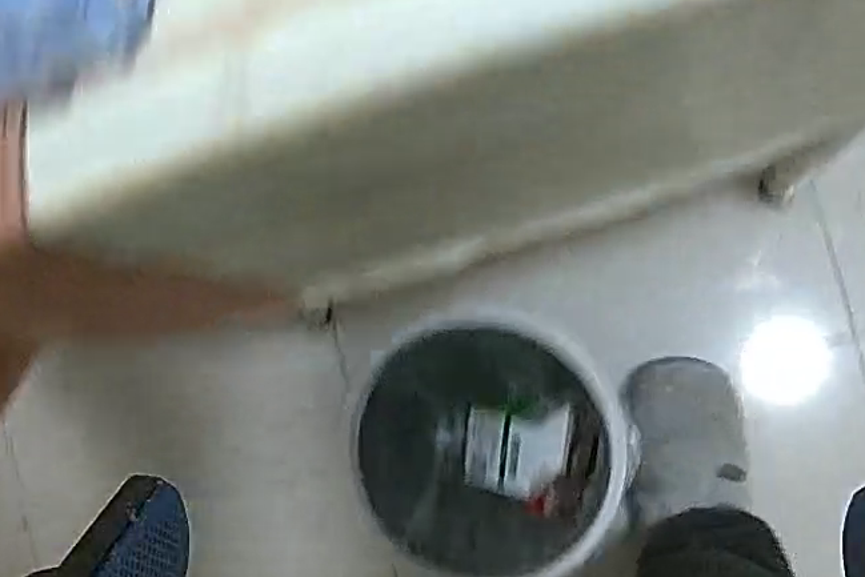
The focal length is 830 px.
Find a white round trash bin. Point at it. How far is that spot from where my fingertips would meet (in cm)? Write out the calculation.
Where the fingertips would meet: pixel (520, 482), depth ≈ 12.9 cm
White round trash bin: pixel (493, 452), depth ≈ 79.4 cm
Ahead = object depth - fingertip depth = 79.4 - 12.9 = 66.5 cm
Right of the fingertips ≈ -2.1 cm
Down from the fingertips ≈ 15.7 cm
Straight-line distance = √(ahead² + right² + down²) = √(66.5² + (-2.1)² + 15.7²) = 68.4 cm
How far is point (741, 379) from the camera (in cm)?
89.5
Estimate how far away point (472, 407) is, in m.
0.80
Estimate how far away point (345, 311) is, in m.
0.99
